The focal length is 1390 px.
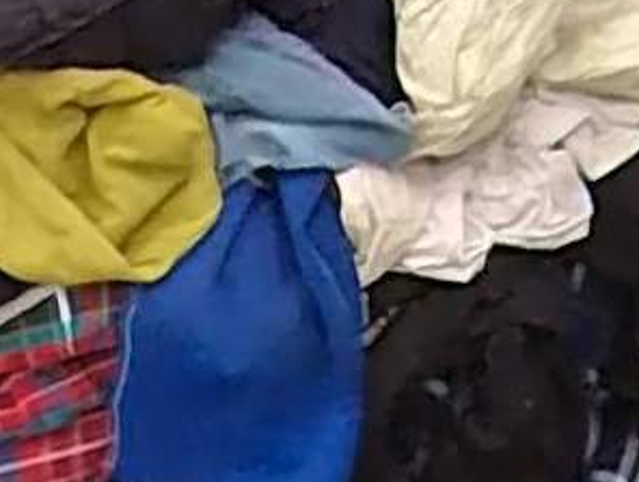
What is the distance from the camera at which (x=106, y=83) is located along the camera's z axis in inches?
36.70

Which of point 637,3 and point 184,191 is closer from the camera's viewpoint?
point 184,191

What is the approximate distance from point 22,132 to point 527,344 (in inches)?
15.73

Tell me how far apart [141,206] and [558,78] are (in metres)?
0.385

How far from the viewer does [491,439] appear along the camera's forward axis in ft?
3.457

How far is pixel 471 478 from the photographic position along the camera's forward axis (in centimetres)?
106.5

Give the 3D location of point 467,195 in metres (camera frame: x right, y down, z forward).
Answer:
(0.108, -0.033, 1.033)

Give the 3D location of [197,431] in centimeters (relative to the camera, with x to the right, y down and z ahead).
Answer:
(-9.0, 14.0, 102.3)

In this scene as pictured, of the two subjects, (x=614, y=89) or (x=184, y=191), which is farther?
(x=614, y=89)

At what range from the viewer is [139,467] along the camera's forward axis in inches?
40.93

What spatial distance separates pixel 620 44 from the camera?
44.84 inches

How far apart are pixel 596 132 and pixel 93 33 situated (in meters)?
0.422

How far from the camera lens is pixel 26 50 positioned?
0.917m

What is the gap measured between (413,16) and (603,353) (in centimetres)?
32.0

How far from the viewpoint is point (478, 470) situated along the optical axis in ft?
3.481

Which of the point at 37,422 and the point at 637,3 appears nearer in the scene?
the point at 37,422

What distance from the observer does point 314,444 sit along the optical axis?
1.020 meters

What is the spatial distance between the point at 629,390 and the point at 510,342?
15.7 centimetres

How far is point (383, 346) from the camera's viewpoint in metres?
1.029

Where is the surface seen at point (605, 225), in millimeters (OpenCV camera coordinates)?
(226, -12, 1117)

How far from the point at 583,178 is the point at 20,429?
467 millimetres
